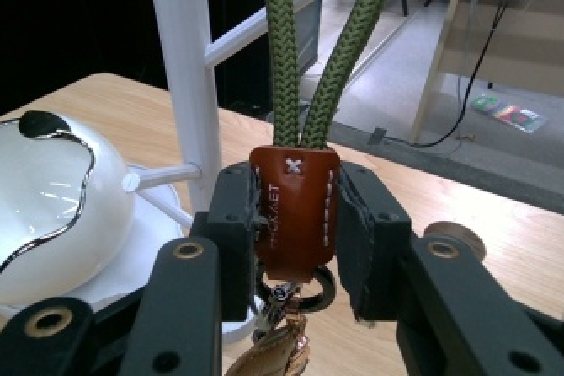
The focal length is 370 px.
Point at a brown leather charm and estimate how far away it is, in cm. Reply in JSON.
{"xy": [297, 171], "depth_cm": 8.1}
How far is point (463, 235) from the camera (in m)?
0.318
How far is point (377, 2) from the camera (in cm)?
8.4
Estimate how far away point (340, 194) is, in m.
0.082
